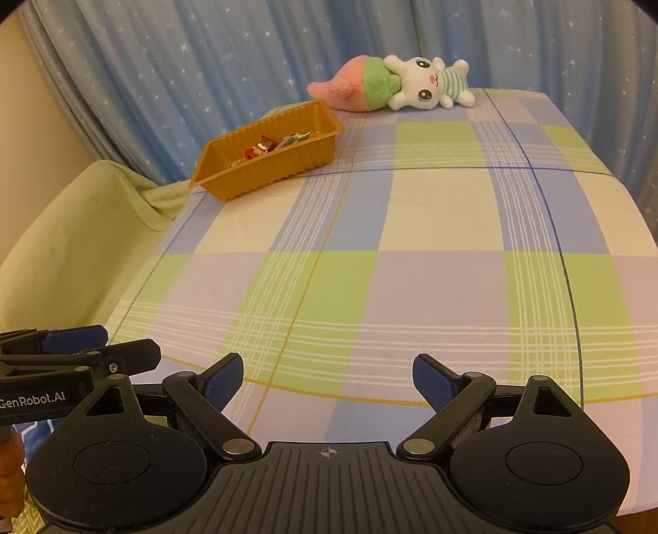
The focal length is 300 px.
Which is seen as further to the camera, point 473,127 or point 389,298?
point 473,127

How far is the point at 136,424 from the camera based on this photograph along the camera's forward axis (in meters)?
0.057

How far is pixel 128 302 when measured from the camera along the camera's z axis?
438 mm

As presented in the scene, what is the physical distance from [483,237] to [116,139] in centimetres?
151.0

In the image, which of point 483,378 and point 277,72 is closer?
point 483,378

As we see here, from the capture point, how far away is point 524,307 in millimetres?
258

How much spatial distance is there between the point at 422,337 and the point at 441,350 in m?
0.022

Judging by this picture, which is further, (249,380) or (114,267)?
(114,267)

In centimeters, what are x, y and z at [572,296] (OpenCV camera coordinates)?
(25.0, 1.3, 24.3)

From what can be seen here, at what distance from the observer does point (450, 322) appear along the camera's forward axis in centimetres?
27.6

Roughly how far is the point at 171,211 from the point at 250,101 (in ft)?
2.015

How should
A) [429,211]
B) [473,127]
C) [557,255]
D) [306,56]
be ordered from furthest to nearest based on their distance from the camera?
[306,56] > [473,127] > [429,211] > [557,255]

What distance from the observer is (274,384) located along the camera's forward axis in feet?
0.940

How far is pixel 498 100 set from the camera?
0.541 meters

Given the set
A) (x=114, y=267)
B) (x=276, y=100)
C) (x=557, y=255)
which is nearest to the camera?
(x=557, y=255)

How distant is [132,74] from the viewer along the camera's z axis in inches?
32.10

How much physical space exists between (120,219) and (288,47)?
3.314 feet

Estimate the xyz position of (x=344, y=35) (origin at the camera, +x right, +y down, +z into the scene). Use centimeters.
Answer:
(4.6, -72.6, 68.3)

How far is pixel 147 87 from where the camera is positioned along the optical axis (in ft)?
2.886

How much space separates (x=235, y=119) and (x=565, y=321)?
1.124 m

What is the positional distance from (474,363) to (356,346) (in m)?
0.112

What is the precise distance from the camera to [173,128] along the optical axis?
1049 mm

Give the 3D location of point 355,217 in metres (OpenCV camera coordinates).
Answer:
(0.037, -0.090, 0.405)
